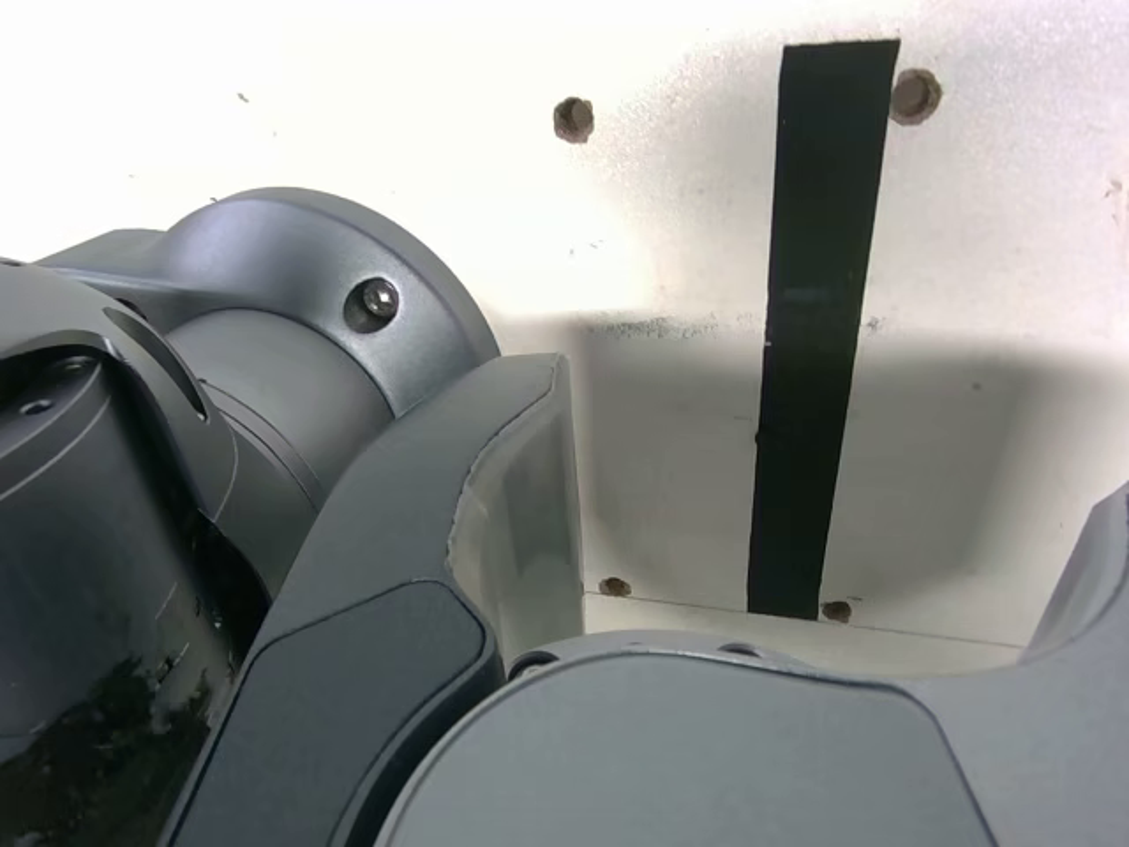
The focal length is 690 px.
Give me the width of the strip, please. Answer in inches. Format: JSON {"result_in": 0.8}
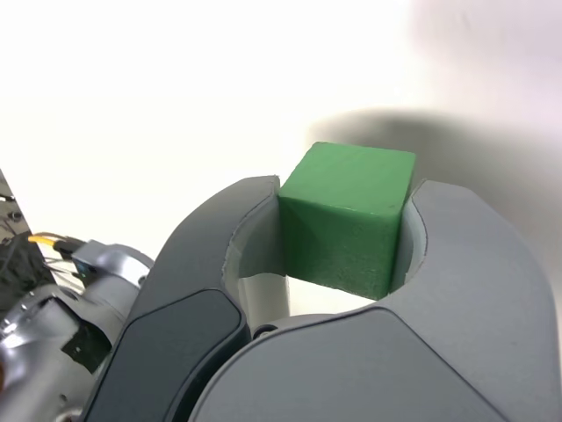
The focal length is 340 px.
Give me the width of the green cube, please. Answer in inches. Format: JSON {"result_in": 1.5}
